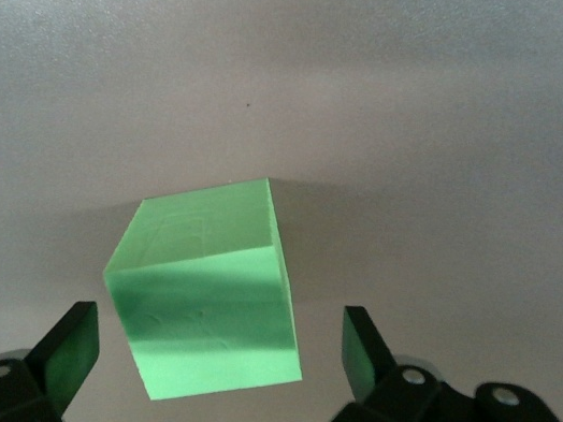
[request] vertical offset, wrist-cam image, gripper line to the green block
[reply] 1.0 inches up.
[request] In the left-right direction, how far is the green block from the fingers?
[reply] 0.3 inches left.
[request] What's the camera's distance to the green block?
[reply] 5.7 inches.
